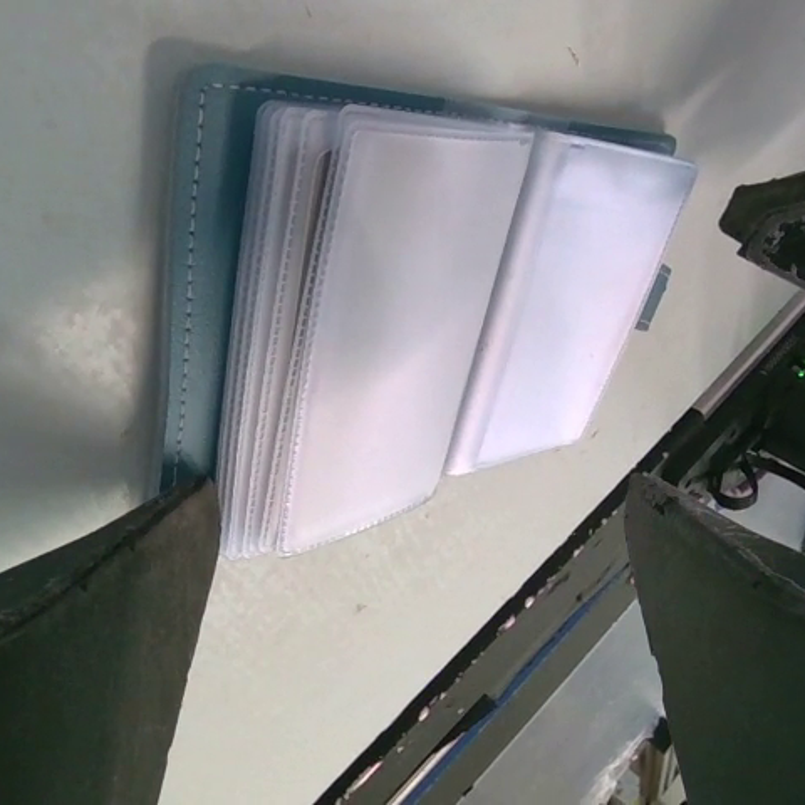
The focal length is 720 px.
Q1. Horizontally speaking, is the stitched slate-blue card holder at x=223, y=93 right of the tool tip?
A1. no

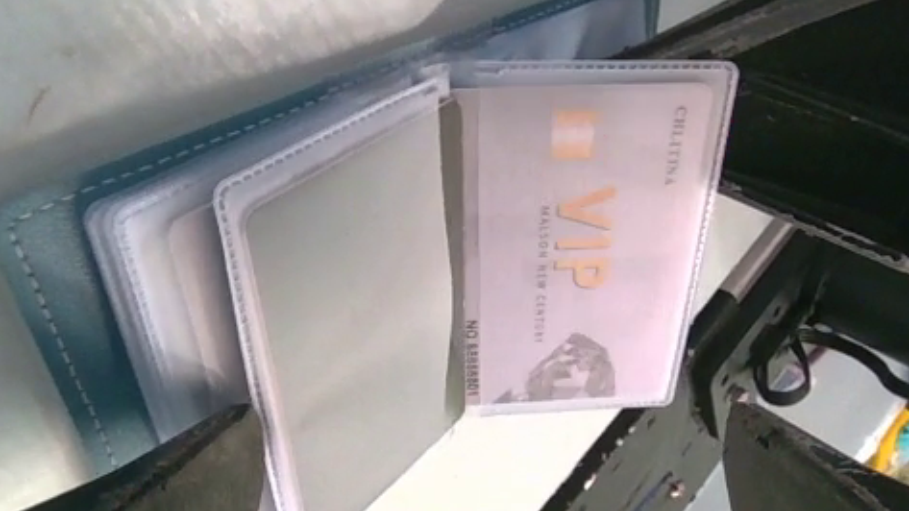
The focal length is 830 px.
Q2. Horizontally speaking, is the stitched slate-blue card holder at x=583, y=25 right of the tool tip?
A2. yes

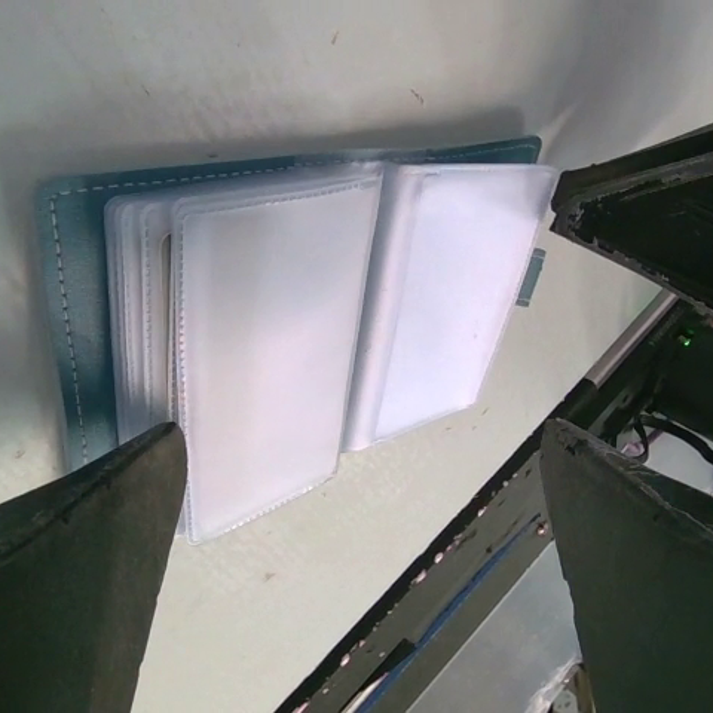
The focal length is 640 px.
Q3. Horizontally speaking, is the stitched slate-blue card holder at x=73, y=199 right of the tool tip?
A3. no

